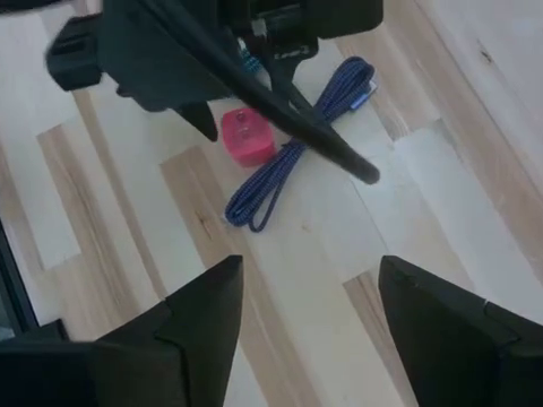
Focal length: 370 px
1. Is the gap between the camera and point (x=218, y=336) smaller than 20 centimetres?
yes
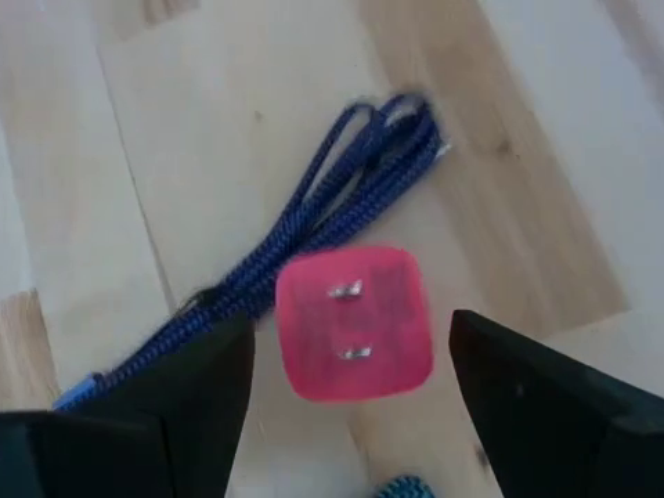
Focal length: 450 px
2. Is the gap between the camera and point (x=309, y=263) smaller than 20 centimetres?
yes
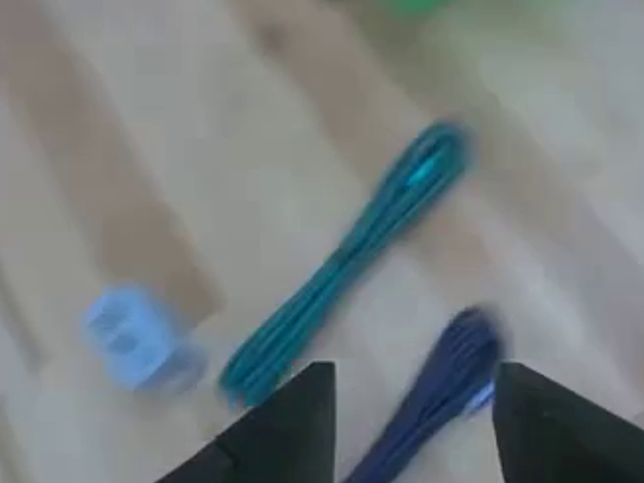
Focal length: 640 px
3. Is the gap between the camera and point (x=329, y=320) smaller than 59 centimetres?
yes
